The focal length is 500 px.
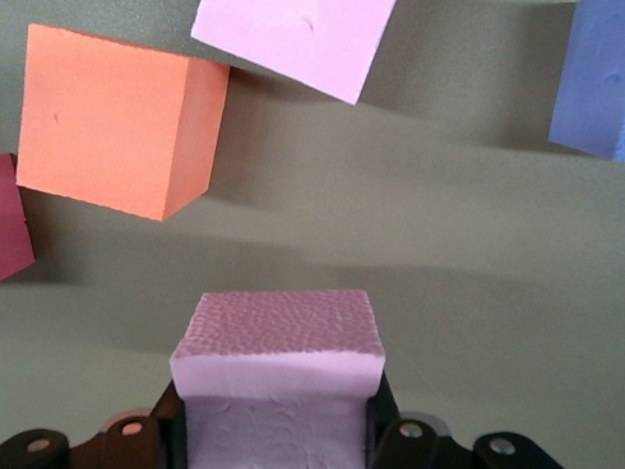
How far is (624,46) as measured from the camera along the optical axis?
0.551 ft

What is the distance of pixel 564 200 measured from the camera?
0.232 metres

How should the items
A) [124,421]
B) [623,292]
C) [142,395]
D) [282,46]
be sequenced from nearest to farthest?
[124,421] → [282,46] → [623,292] → [142,395]

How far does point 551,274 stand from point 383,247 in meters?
0.084

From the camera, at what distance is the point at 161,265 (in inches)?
10.25

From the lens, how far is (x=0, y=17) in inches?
9.08

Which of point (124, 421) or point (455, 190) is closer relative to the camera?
point (124, 421)

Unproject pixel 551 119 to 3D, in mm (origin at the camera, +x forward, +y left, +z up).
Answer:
(222, -109, 53)

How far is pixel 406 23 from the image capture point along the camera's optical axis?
0.216 meters

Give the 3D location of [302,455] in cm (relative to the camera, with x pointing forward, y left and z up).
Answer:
(13.4, 0.3, -5.9)

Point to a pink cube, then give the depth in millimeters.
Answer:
(279,395), 131 millimeters

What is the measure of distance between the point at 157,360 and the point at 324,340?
0.173m

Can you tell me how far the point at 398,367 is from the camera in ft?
0.871

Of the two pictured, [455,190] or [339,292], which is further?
[455,190]

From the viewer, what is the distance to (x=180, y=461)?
0.429 feet

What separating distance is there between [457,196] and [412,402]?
4.55 inches

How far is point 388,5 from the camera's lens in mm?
160

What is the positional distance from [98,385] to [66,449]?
0.630ft
